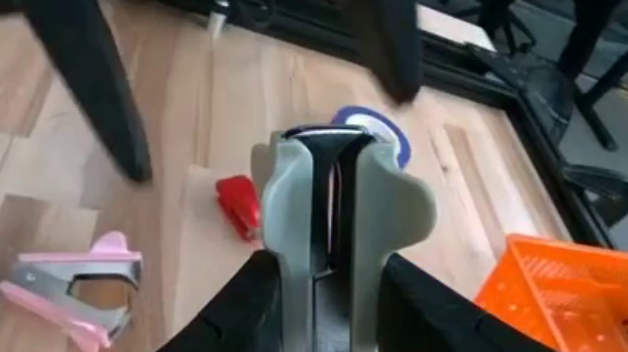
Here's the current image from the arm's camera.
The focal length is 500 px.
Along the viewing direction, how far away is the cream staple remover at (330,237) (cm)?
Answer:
~9.9 cm.
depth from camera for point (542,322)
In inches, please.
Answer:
~10.0 in.
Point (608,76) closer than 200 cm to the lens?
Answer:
Nope.
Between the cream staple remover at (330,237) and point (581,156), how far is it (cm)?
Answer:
~285.8 cm.
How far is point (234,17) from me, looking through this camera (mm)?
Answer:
~419 mm.
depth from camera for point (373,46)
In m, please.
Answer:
~0.099 m.
